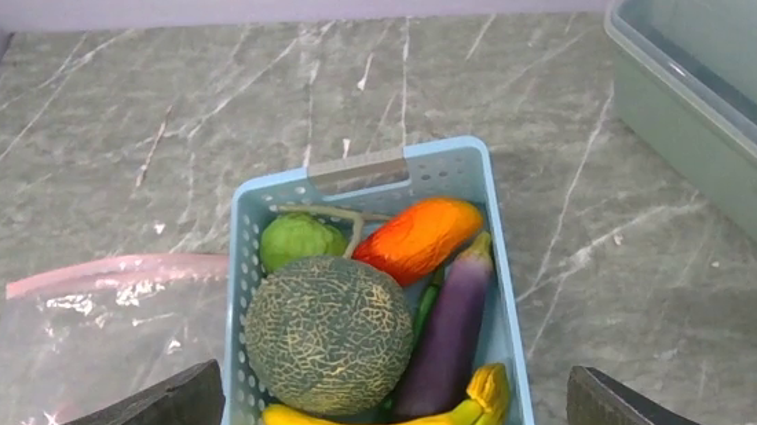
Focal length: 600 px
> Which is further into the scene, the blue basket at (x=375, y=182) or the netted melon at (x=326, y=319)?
blue basket
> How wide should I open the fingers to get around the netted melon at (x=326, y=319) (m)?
0.114
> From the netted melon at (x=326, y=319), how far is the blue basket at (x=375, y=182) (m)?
0.163
